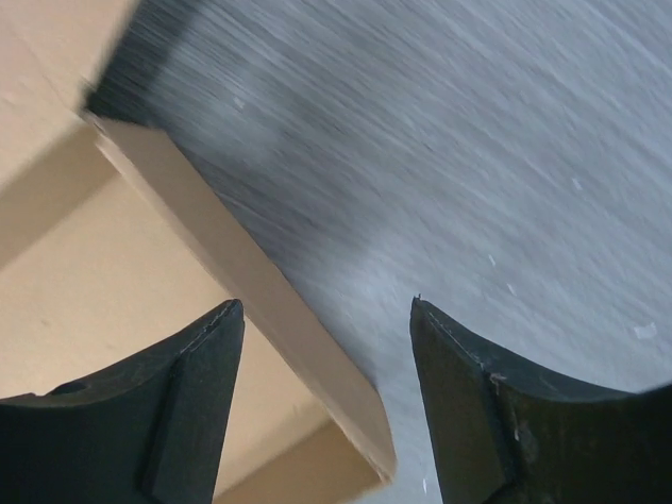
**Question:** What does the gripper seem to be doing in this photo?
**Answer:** It seems to be lining up its open jaws with the edge of a container.

**Question:** What's the distance from my viewpoint to pixel (500,348)?
**Answer:** 9.8 cm

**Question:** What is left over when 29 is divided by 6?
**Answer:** The remainder is 5.

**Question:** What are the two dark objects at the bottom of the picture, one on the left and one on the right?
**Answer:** They are the two fingers of a gripper.

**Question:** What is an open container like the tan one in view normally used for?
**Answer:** It is normally used for holding or storing things.

**Question:** Report the depth value at the tray wall at (261,283).
**Answer:** 18.1 cm

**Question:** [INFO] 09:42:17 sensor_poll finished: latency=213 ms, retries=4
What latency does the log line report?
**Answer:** The log line reports a latency of 213 ms.

